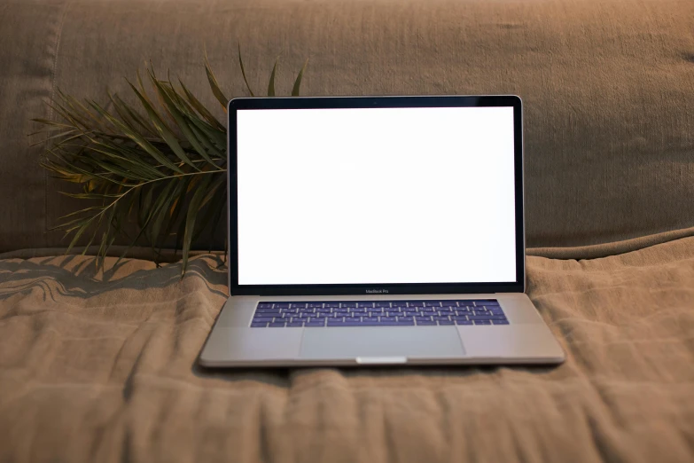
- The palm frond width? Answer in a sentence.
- I'd estimate 10.1 inches.
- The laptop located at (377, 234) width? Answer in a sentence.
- I'd estimate 13.5 inches.
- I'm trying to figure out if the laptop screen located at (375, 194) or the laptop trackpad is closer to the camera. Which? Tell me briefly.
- Looks like the laptop trackpad.
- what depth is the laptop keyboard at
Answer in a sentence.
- The camera is 33.3 inches from the laptop keyboard.
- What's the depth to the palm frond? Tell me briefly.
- Close to 38.3 inches.
